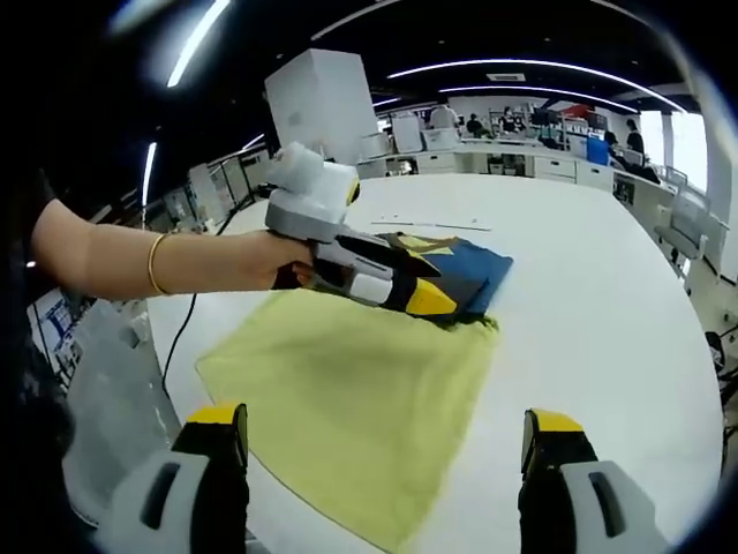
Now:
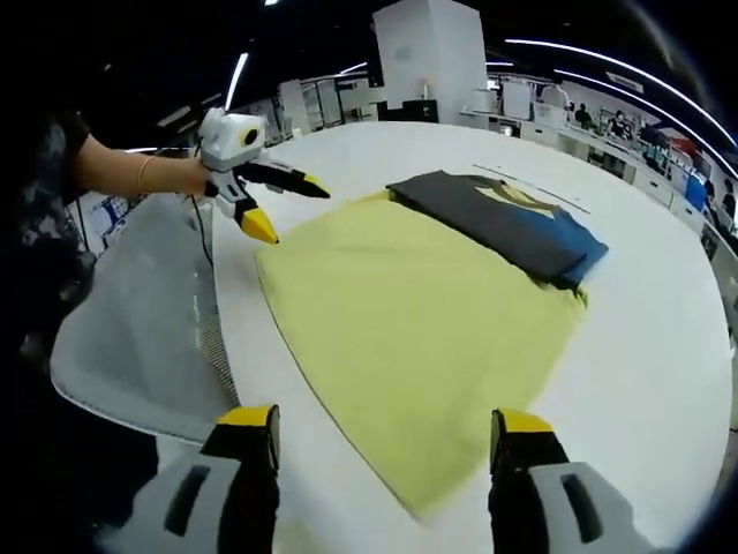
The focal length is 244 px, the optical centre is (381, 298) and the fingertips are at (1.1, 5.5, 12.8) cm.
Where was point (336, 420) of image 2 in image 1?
[304, 498]
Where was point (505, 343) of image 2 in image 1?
[424, 395]
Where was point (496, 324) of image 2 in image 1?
[412, 381]
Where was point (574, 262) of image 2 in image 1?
[477, 292]
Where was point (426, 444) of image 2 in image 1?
[383, 498]
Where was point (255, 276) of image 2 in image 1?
[201, 386]
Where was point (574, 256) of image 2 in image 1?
[476, 286]
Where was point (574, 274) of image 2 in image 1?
[479, 304]
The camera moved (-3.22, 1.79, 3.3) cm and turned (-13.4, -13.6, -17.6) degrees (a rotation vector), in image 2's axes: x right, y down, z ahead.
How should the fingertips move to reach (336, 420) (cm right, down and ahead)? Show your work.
In image 1: (304, 498)
Lens distortion: too large to triangulate
Depth ≈ 15.2 cm
Right of the camera ≈ -3.1 cm
Down from the camera ≈ 8.5 cm
From the fingertips = (right, down, depth) - fingertips = (-3.1, 8.5, 15.2) - (1.1, 5.5, 12.8) = (-4.2, 3.0, 2.4) cm
Between the fingers? no
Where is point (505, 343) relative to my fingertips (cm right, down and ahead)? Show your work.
In image 1: (424, 395)
Lens distortion: too large to triangulate
Depth ≈ 17.2 cm
Right of the camera ≈ 9.8 cm
Down from the camera ≈ 3.6 cm
From the fingertips = (right, down, depth) - fingertips = (9.8, 3.6, 17.2) - (1.1, 5.5, 12.8) = (8.7, -1.9, 4.4) cm
Between the fingers? no
